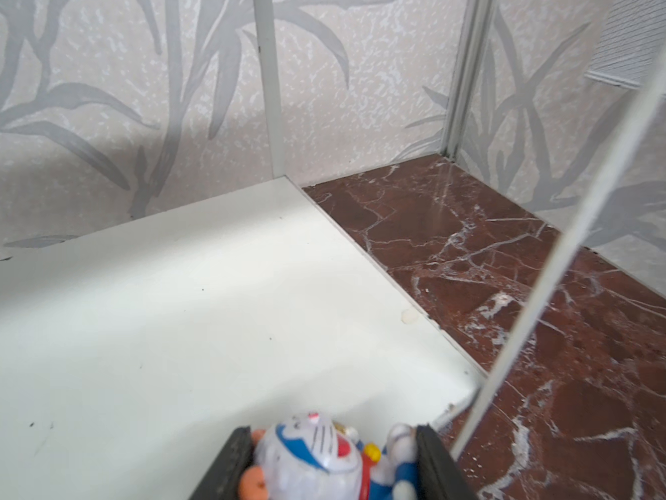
A straight line from the surface at (190, 76) to the white-blue figurine near (314, 475) would be 506 mm long.
Between the surface at (117, 288) and the white-blue figurine near (314, 475), the more distant from the lens is the surface at (117, 288).
In the depth comparison of the surface at (190, 76) and the surface at (454, 397), the closer one is the surface at (454, 397).
The depth of the surface at (156, 338) is 156 mm.
Compared with the surface at (275, 222), the surface at (125, 71) is farther from the lens by 201 mm.
The z-distance from the camera to the surface at (163, 154) is 493 mm.
Going straight from the surface at (454, 397) to the surface at (163, 154) covers 502 mm.
